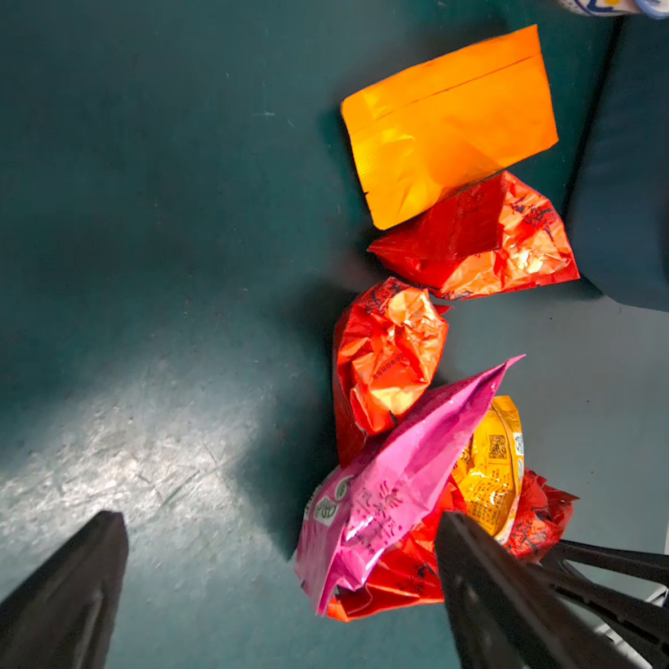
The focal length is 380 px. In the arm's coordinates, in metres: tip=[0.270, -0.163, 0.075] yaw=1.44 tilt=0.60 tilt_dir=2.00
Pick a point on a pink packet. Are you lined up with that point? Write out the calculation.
Pink packet: pixel (375, 495)
Spot straight below the gripper: (201, 434)
Error right in the image ≈ 0.057 m
Error up in the image ≈ -0.022 m
Image right, in the arm's axes = (cos(yaw), sin(yaw)) = (cos(1.44), sin(1.44)) = (0.130, 0.991)
Image up, in the arm's axes = (-sin(yaw), cos(yaw)) = (-0.991, 0.130)
Move = error right · image right + error up · image up = 0.057 · (0.130, 0.991) + (-0.022) · (-0.991, 0.130) = (0.029, 0.054) m
Goal = tip + move = (0.270, -0.163) + (0.029, 0.054) = (0.299, -0.109) m
Length of the move = √(0.029² + 0.054²) = 0.061 m
Lined up (within 0.02 m)? 0.061 ≥ 0.02, so no
